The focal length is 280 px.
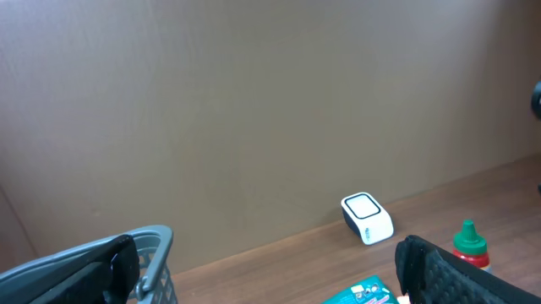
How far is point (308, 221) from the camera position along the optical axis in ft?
2.695

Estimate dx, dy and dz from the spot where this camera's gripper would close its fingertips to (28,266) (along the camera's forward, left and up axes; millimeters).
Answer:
(322, 372, -141)

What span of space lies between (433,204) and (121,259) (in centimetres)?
86.7

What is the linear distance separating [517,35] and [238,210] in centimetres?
96.4

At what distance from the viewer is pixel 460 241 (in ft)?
1.327

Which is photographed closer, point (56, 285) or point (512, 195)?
point (56, 285)

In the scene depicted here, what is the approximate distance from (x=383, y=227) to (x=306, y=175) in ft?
0.792

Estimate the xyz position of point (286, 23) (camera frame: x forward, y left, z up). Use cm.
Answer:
(68.9, -4.0, 32.7)

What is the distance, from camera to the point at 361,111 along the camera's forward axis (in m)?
0.773

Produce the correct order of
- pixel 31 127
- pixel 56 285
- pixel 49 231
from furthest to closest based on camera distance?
pixel 49 231, pixel 31 127, pixel 56 285

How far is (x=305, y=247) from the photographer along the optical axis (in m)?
0.745

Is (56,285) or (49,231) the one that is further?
(49,231)

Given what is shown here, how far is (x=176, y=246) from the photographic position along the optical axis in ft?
2.529

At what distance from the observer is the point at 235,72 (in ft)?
2.282

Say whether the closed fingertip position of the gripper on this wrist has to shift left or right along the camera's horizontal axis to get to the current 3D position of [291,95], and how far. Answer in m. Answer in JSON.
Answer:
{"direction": "right", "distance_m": 0.054}

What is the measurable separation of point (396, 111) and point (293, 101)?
30.9 centimetres

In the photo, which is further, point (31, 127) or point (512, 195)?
point (512, 195)

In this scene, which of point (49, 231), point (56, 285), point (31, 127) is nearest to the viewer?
point (56, 285)

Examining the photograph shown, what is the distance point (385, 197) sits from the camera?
84.6 cm

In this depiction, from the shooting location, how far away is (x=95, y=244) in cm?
43.7

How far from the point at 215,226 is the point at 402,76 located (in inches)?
26.80

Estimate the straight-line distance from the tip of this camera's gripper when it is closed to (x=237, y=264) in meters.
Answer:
0.722

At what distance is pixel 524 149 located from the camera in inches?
35.13

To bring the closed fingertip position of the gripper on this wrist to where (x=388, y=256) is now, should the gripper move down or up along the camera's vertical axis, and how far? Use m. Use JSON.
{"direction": "down", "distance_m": 0.207}

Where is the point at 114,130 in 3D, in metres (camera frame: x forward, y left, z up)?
(0.679, 0.390, 0.056)

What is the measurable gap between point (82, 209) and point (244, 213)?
424mm

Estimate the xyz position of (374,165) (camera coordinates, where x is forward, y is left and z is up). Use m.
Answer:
(0.817, -0.310, -0.039)
